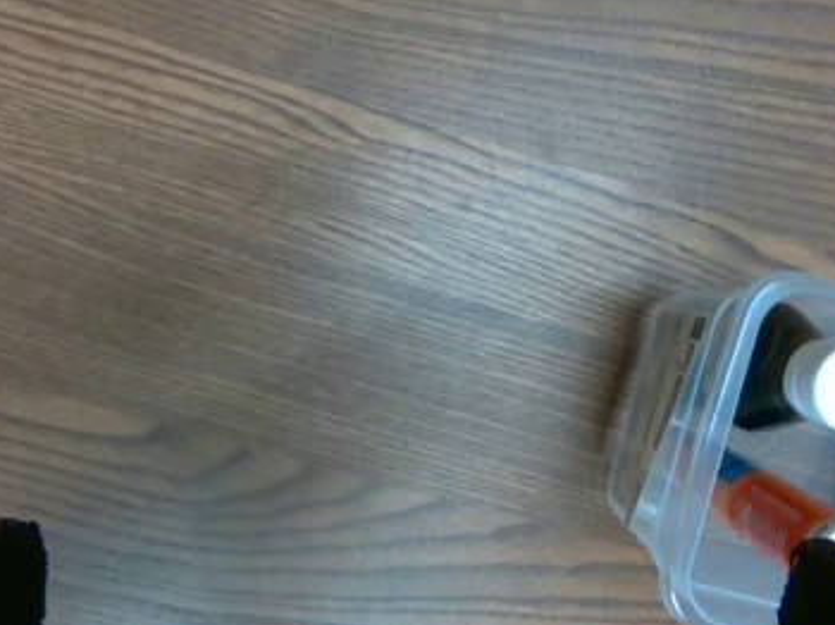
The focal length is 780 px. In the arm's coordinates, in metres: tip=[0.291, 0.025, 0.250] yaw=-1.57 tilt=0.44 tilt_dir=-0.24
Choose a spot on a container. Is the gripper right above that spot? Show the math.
Container: pixel (676, 432)
Going straight down, the gripper lands at: (346, 349)
Gap right in the image ≈ 0.118 m
Gap up in the image ≈ -0.022 m
Image right, in the arm's axes = (cos(yaw), sin(yaw)) = (cos(-1.57), sin(-1.57)) = (0.001, -1.000)
Image up, in the arm's axes = (-sin(yaw), cos(yaw)) = (1.000, 0.001)
Move = gap right · image right + gap up · image up = 0.118 · (0.001, -1.000) + (-0.022) · (1.000, 0.001) = (-0.022, -0.118) m
Target = tip + move = (0.291, 0.025) + (-0.022, -0.118) = (0.269, -0.093) m
Distance to move = √((-0.022)² + (-0.118)²) = 0.120 m
Lined up (within 0.02 m)? 0.120 ≥ 0.02, so no
